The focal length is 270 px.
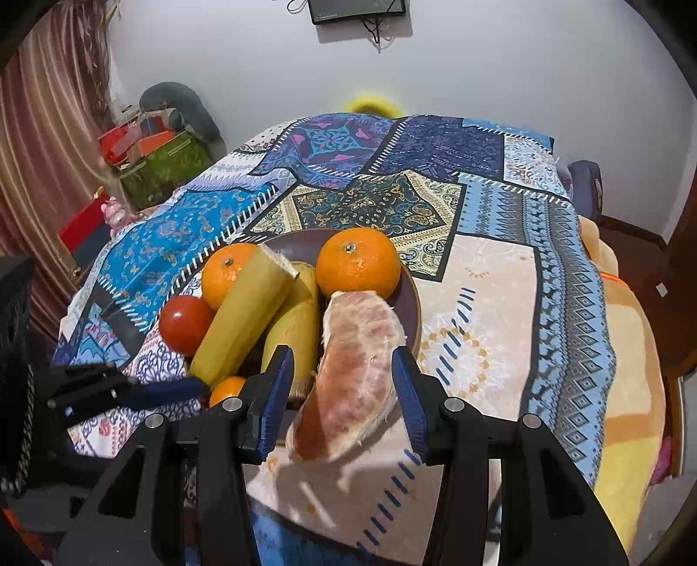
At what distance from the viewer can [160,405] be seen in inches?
5.11

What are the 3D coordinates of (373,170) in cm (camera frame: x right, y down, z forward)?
(5.2, -18.2, 38.4)

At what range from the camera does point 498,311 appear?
18.9 centimetres

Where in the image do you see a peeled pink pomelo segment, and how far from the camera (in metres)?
(353,370), 0.134 metres

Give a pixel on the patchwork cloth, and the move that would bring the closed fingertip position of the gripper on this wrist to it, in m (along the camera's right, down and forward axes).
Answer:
(492, 305), offset (0.123, -0.023, 0.065)

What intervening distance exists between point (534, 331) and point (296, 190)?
1.128 feet

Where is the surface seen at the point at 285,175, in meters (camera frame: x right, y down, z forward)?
(-0.079, -0.165, 0.364)

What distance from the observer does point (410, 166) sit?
0.349 meters

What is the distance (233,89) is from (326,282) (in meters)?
1.471

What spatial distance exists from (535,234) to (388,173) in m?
0.223

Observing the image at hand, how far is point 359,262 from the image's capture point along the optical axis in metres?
0.179

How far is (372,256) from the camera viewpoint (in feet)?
0.589

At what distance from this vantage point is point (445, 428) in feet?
0.228

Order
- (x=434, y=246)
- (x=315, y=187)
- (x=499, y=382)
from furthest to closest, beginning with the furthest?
1. (x=315, y=187)
2. (x=434, y=246)
3. (x=499, y=382)

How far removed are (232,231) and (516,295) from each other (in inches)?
12.42

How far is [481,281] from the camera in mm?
213

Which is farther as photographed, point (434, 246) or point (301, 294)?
point (434, 246)

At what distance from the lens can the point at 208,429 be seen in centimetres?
6.4

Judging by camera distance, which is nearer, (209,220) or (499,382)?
(499,382)
